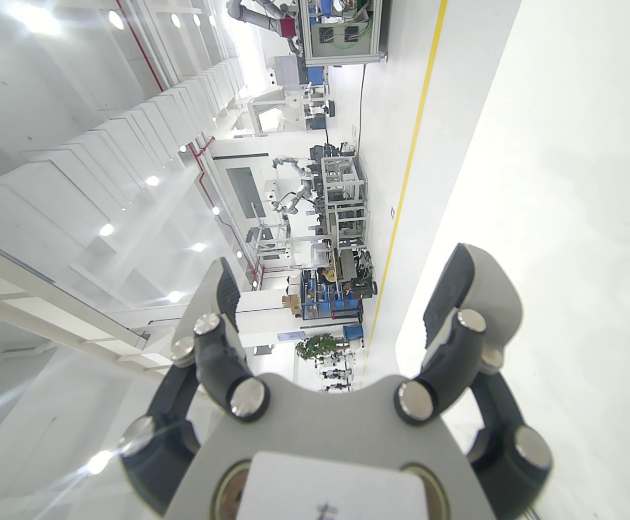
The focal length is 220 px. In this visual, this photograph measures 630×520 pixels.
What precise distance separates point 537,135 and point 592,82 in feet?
0.17

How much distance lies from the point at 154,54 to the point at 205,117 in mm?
1194

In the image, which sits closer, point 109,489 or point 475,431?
point 475,431

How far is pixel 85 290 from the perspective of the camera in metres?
2.92

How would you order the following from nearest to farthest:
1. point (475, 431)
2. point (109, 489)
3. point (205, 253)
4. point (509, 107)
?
point (509, 107) → point (475, 431) → point (109, 489) → point (205, 253)

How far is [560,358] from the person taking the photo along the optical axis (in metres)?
0.22

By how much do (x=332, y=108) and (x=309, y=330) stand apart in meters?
5.93

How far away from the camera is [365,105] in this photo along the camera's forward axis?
3493 mm

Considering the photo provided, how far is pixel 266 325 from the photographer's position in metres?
5.43

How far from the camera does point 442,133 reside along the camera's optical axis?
62.39 inches

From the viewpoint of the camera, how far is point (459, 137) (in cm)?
140.5

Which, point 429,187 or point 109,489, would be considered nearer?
point 429,187

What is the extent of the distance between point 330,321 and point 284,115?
5.59m

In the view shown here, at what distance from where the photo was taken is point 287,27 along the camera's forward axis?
7.885ft

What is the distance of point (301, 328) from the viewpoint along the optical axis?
5418 mm

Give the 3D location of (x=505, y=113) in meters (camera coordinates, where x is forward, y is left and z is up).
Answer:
(0.257, -0.201, 0.152)

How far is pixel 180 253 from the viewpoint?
482.1cm

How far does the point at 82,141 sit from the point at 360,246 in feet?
13.88

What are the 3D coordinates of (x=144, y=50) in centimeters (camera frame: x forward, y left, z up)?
(406.3, 351.4, 357.2)

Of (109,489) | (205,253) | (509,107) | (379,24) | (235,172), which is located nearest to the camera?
(509,107)

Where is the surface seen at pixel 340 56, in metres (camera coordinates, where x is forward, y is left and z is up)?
(2.390, -0.072, 2.029)

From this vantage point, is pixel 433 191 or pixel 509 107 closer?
pixel 509 107

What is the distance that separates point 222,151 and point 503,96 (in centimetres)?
693.6
